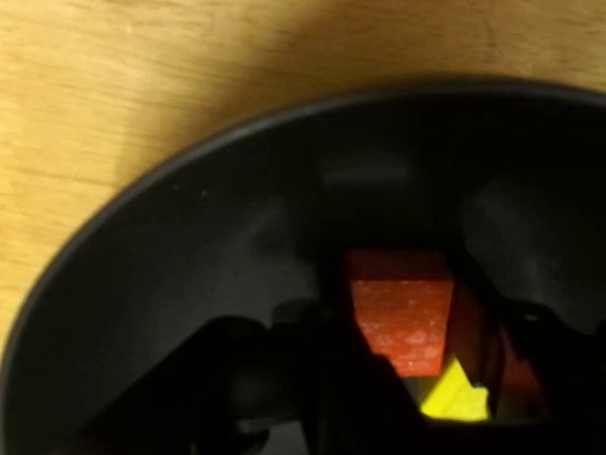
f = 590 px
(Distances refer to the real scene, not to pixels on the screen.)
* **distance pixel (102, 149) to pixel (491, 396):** 4.5 in
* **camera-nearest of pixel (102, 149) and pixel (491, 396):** pixel (491, 396)
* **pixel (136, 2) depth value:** 5.5 in
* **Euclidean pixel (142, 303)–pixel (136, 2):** 2.9 in
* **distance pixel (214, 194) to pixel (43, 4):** 2.4 in
